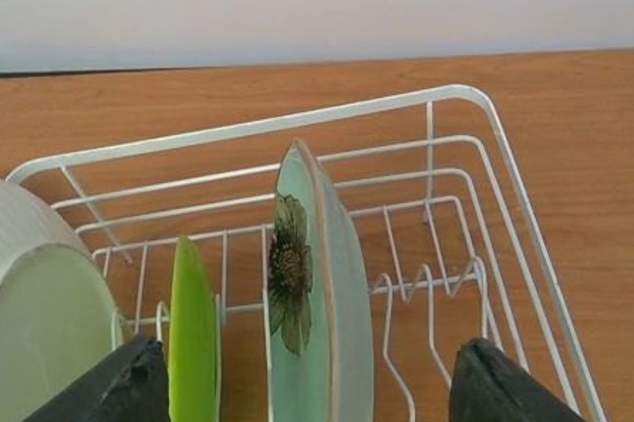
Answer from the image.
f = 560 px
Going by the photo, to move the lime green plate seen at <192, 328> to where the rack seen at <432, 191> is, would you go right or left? right
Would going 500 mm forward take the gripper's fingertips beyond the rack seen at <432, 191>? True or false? true
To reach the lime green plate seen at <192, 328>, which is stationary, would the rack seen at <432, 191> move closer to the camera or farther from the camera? closer
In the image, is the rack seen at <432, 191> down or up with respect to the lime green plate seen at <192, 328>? up
